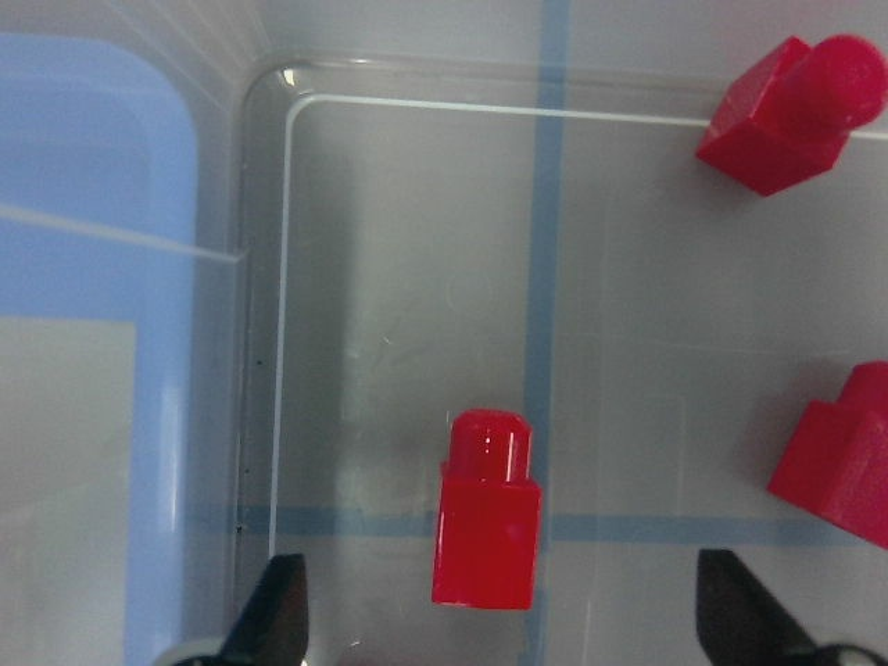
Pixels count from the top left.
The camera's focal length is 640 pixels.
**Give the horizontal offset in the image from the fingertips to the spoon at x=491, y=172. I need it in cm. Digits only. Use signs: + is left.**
No spoon in view.

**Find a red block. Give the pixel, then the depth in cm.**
x=486, y=518, 19.2 cm

